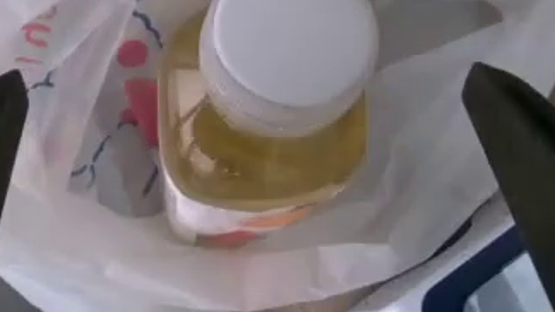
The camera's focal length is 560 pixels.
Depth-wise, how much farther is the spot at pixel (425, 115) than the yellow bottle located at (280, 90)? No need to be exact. 13 cm
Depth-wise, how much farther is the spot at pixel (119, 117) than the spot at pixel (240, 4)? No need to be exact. 13 cm
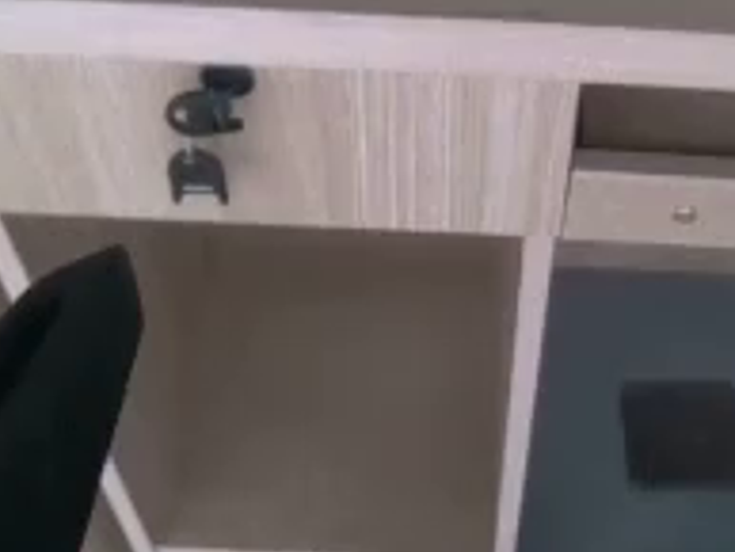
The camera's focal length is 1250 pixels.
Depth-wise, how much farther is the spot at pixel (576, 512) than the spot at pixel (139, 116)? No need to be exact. 54 cm
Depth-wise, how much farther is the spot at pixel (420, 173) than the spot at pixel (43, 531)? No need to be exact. 43 cm
